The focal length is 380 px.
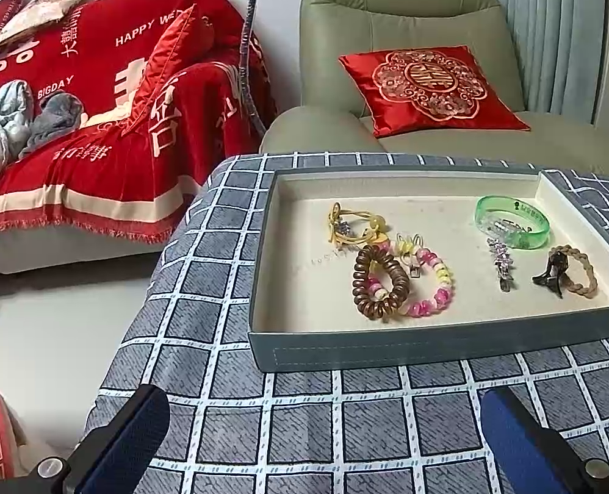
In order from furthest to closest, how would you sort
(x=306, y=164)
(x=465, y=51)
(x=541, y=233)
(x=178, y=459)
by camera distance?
(x=465, y=51) → (x=306, y=164) → (x=541, y=233) → (x=178, y=459)

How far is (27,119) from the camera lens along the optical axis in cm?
114.2

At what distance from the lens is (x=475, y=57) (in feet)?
3.487

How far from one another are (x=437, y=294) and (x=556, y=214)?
0.659ft

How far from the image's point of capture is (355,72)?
100.0 centimetres

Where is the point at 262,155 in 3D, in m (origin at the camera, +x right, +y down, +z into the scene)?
(-0.056, -0.121, 0.486)

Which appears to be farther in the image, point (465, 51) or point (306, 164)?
point (465, 51)

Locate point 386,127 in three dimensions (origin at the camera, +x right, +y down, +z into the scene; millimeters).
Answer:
(193, -289, 861)

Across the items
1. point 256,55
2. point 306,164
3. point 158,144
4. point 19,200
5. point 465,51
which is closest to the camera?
point 306,164

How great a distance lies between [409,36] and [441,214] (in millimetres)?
999

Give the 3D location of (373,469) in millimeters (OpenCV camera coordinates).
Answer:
(33, 108, 159)

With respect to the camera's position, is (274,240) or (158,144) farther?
(158,144)

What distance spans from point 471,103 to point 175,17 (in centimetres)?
110.7

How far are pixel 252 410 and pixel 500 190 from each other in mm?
334

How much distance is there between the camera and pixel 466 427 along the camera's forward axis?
17.1 cm

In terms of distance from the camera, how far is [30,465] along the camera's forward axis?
1.219ft

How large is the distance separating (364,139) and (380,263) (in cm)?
53.3

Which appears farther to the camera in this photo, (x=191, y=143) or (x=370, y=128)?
(x=370, y=128)

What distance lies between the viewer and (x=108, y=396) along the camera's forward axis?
0.649 feet

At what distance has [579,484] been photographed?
0.051 meters

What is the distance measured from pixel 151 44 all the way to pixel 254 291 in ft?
4.608

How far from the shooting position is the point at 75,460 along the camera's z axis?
64 mm

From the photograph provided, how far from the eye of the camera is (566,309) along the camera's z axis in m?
0.228
